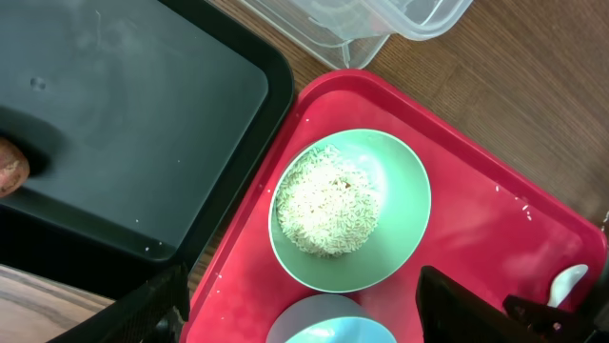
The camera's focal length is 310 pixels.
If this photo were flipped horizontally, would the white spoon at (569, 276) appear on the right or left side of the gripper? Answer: left
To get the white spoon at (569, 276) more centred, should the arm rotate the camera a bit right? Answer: yes
